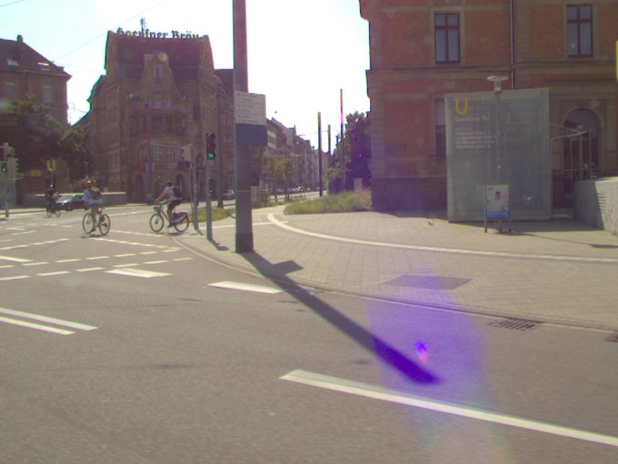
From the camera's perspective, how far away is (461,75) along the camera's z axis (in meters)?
27.8

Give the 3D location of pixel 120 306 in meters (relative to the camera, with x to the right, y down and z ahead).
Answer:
(-2.48, 0.94, 8.36)

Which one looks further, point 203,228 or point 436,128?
point 436,128

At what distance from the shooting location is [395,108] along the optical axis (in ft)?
93.0

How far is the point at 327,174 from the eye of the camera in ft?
243

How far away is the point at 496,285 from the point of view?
9148 mm

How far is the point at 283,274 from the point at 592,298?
5478mm

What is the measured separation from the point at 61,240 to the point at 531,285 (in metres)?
14.7

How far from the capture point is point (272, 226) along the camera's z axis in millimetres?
21964

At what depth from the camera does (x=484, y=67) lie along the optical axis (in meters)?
27.6

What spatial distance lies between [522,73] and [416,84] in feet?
16.4

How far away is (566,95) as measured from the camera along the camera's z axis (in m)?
26.5

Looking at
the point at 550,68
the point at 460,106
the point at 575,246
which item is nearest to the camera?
the point at 575,246

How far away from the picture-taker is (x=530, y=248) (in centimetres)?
1255

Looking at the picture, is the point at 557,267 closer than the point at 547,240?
Yes

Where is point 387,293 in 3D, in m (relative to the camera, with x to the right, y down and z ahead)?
(1.23, 0.90, 9.12)

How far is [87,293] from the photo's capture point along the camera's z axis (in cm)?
962

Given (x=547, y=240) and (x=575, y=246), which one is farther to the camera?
(x=547, y=240)

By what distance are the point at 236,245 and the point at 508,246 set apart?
7.37m

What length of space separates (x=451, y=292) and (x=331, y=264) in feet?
11.7

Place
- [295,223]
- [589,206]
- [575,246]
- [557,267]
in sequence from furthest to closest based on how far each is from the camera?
1. [295,223]
2. [589,206]
3. [575,246]
4. [557,267]

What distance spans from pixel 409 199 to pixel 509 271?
18554 mm

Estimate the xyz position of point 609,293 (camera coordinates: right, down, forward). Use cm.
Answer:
(424, 84, 809)
